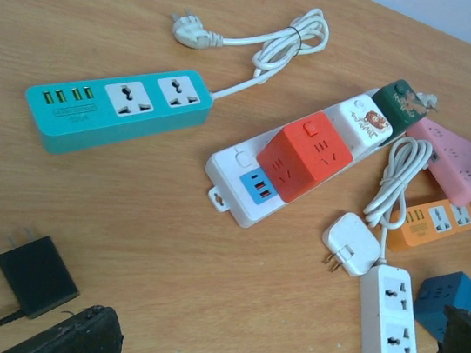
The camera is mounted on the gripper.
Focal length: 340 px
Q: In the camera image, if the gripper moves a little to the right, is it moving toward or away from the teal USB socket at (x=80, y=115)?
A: Away from.
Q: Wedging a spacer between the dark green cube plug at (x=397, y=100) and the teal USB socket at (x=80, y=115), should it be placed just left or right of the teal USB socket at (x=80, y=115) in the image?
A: Right.
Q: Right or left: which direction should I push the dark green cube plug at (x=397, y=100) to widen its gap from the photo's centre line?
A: Right.
